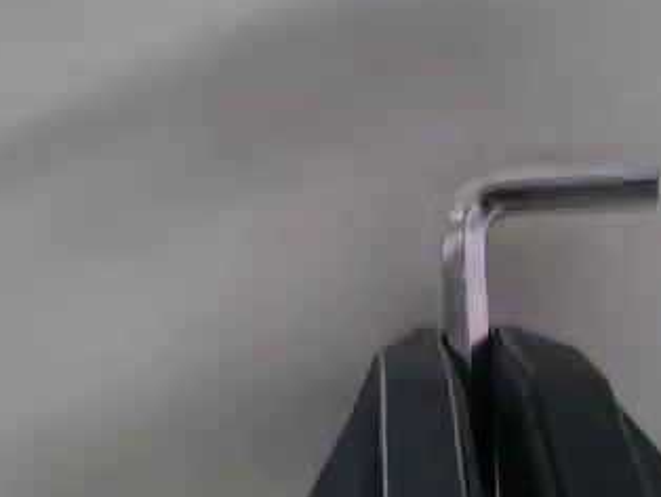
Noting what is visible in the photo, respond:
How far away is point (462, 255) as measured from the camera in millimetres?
101

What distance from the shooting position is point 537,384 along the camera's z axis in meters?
0.07

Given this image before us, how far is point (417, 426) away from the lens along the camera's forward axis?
71 mm

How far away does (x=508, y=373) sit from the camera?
7.9 cm

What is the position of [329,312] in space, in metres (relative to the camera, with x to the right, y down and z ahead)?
(0.000, 0.009, 0.115)

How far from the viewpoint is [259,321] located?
0.379 ft

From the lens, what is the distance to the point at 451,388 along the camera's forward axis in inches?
3.00

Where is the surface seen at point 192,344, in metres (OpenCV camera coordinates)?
(-0.019, 0.013, 0.115)

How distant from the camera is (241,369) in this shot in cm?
11.3

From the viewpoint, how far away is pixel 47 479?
0.354 feet

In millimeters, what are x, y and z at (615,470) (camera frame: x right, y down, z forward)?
(23, 18, 65)

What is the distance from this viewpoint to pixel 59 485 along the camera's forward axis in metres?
0.11
